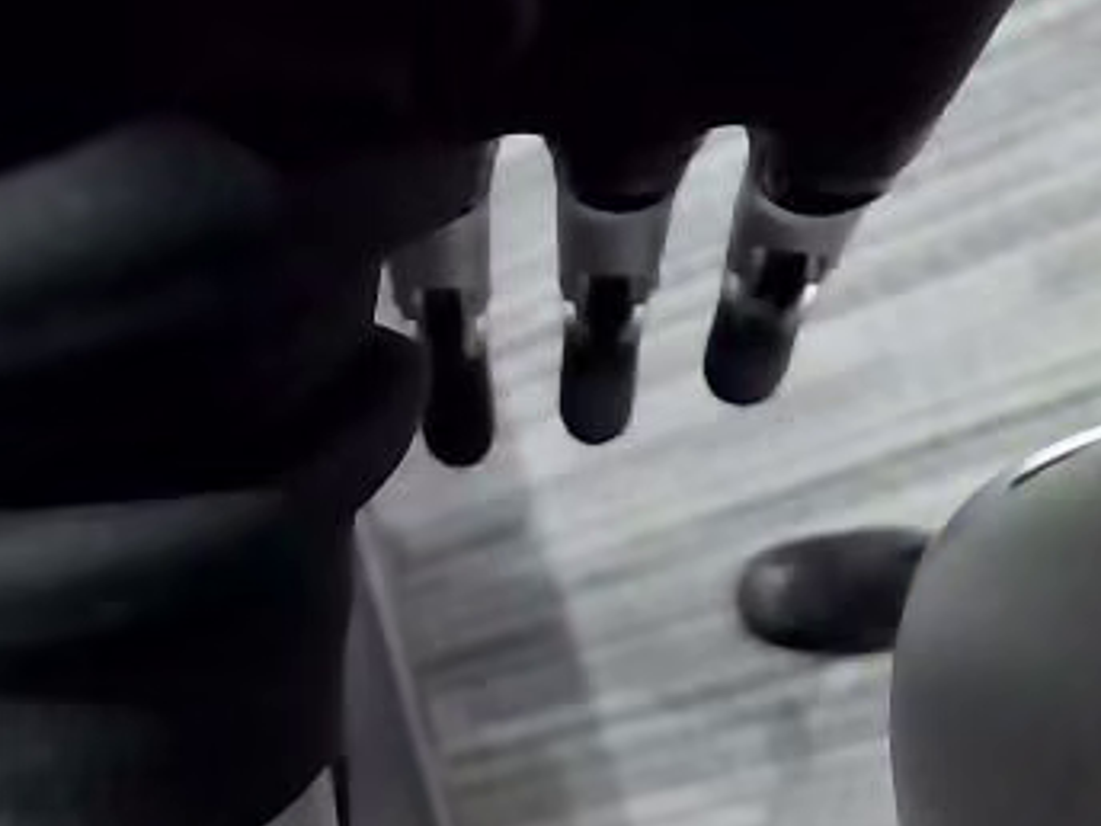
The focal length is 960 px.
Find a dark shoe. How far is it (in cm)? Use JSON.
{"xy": [827, 593], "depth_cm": 55.5}
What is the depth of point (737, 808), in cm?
58.3
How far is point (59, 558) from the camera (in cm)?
5.2
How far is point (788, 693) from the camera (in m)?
0.576
